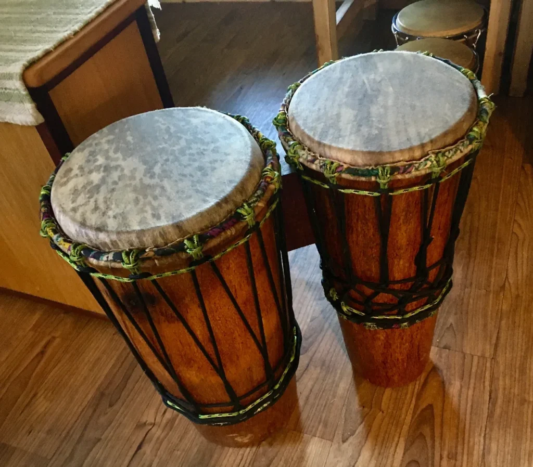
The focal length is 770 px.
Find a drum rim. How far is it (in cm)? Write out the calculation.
Location: (179, 246)
Opposite edges: (62, 257), (278, 195)
Size in pixels = sqrt((278 - 62)**2 + (257 - 195)**2) = 225 px
Actual size ~ 31.0 cm
Distance from the camera = focal length * actual size / size in pixels = 770 * 31.0 / 225 = 106.1 cm
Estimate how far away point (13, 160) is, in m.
1.374
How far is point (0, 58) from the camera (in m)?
1.258
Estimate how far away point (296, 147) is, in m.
1.129
